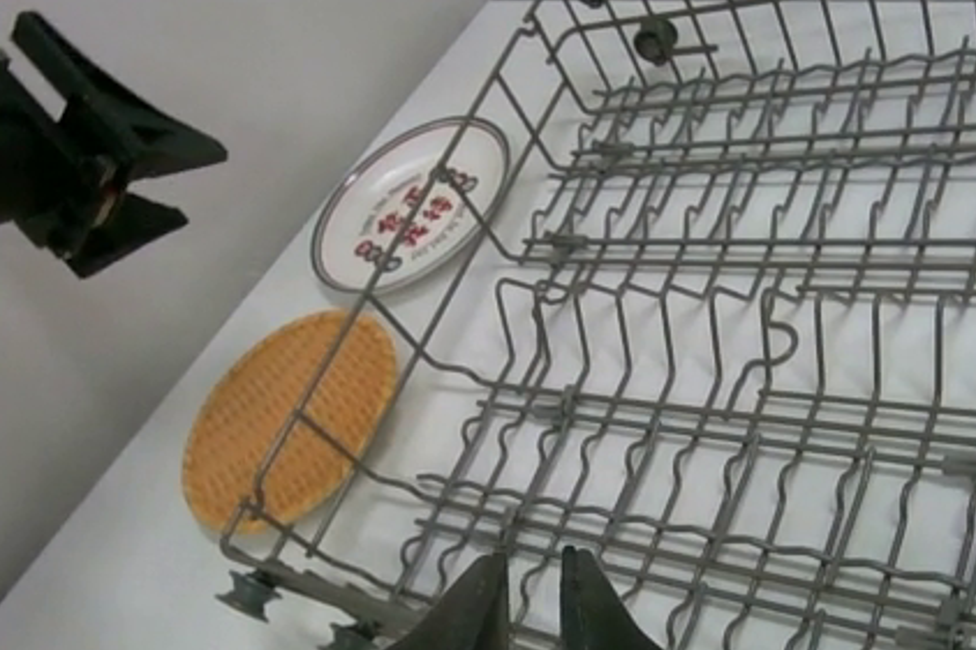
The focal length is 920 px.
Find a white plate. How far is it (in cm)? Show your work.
Location: (364, 216)
Opposite edges: (313, 263), (508, 151)
Size in pixels = sqrt((508 - 313)**2 + (263 - 151)**2) = 225 px
Real size ~ 18.1 cm
Depth = focal length * real size / size in pixels = 920 * 18.1 / 225 = 74.0 cm
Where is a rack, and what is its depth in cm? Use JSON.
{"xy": [847, 181], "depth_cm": 53.1}
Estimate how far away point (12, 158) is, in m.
0.447
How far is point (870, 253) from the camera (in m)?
0.497
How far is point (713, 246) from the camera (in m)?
0.552
